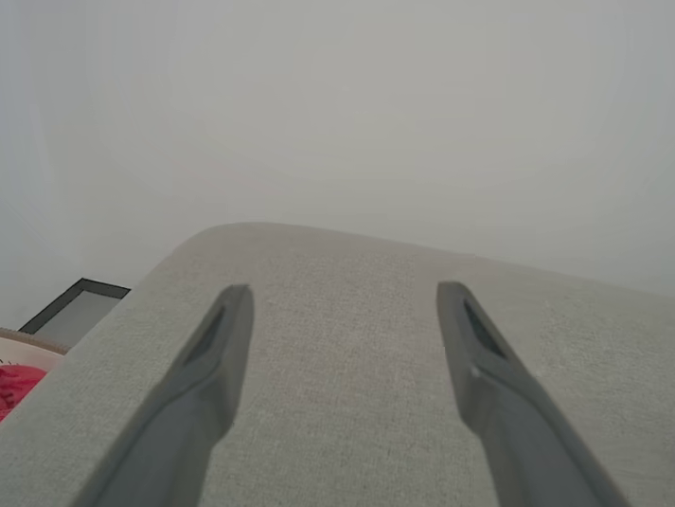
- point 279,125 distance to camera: 642 mm
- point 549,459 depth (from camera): 64 mm
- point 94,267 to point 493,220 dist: 733 mm
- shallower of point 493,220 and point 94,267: point 493,220
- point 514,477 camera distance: 67 mm
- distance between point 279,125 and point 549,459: 623 mm
